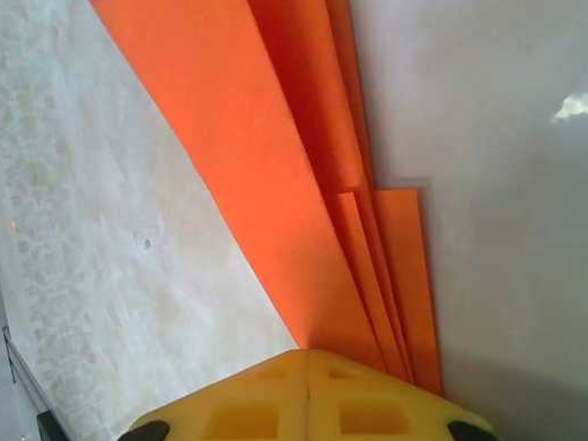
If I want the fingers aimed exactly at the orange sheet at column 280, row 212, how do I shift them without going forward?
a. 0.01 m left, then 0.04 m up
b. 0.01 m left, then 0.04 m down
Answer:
a
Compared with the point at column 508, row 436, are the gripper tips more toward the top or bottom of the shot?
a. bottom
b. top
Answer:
b
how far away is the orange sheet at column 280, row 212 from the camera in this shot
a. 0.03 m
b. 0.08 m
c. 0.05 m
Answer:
b
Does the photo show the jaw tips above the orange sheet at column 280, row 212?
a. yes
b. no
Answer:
b
